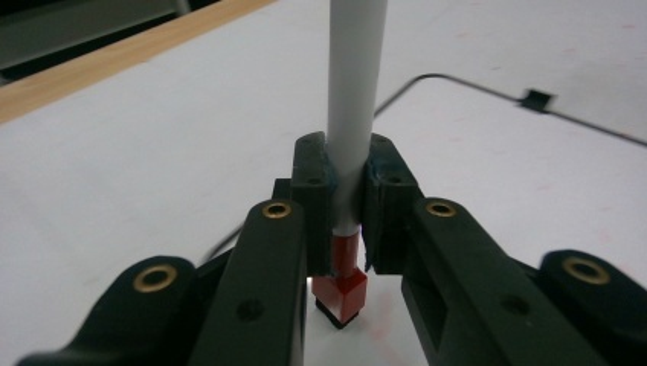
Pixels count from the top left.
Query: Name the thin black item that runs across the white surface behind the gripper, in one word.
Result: Cable
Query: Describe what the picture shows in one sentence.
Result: A black robotic gripper holds a white cylindrical object with a red end upright above a small red block on a white surface, with a black cable behind it.
Query: Find the depth of the red-tipped marker at (353, 115). In mm, please.
Result: 85 mm
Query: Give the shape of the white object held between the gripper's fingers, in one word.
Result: Cylindrical
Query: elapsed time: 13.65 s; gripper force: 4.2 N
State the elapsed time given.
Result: 13.65 s
